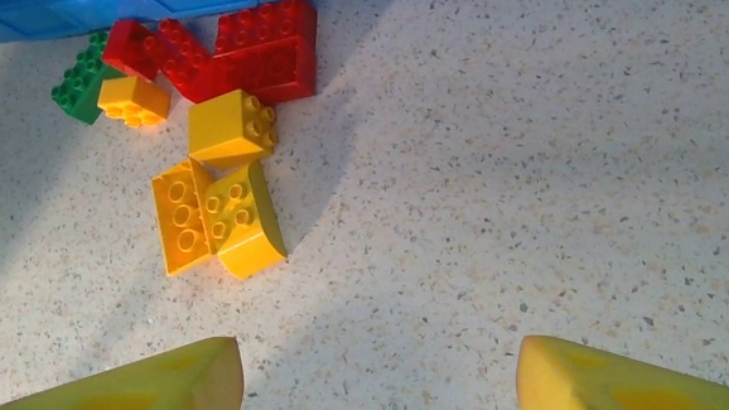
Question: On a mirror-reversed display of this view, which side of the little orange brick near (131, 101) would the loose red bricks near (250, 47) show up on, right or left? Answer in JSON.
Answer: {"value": "left"}

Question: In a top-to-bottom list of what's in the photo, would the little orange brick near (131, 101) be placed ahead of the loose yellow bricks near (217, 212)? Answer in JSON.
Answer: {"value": "yes"}

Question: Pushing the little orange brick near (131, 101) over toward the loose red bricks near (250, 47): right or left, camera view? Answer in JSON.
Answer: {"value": "right"}

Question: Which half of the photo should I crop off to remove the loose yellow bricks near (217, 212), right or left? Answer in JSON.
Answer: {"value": "left"}

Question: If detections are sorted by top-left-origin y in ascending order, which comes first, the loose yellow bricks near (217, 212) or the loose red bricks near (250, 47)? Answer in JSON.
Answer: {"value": "the loose red bricks"}

